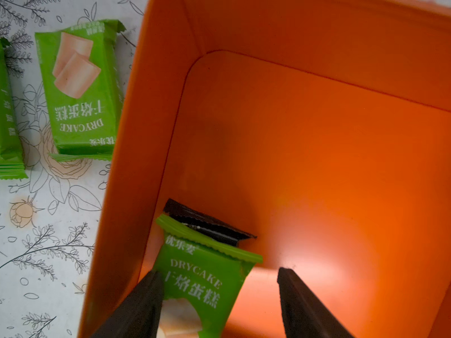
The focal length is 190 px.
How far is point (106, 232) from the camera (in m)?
0.075
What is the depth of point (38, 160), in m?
0.131
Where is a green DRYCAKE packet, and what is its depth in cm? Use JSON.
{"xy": [207, 260], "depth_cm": 8.9}
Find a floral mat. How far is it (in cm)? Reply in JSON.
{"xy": [31, 234], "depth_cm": 13.6}
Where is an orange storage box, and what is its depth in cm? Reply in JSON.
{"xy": [324, 152], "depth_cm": 11.4}
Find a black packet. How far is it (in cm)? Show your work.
Position in the image: (207, 227)
Endpoints: (164, 206), (240, 240)
Apparent size = √((240 − 164)² + (240 − 206)²) = 83 px
Real size ≈ 4.8 cm
Distance from the camera = focal length × real size / apparent size = 190 × 4.8 / 83 = 11.0 cm
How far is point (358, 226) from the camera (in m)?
0.116
